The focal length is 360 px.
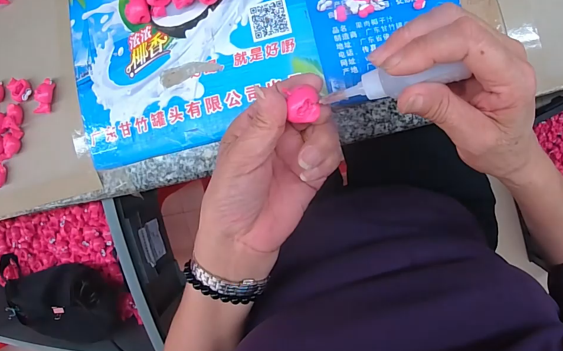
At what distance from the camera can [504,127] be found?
16.7 centimetres

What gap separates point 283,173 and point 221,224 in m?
0.059

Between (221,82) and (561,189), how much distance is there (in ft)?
0.991

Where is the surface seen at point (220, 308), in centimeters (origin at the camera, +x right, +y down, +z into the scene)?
(-5.4, 11.4, 29.2)

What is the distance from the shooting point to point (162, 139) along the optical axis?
1.084ft

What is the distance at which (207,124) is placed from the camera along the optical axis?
1.056 ft

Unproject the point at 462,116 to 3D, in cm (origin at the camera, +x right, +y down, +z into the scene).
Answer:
(9.7, -3.0, 17.6)

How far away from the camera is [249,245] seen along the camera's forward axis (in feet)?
0.833

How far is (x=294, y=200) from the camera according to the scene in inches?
10.28

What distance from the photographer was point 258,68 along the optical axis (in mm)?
310

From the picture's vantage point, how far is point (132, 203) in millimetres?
504

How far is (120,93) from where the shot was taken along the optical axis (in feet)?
1.071

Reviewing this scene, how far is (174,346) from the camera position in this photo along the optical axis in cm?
31.4

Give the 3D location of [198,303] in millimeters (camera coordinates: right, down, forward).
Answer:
(-72, 110, 290)

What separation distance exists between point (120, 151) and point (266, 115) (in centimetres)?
18.8
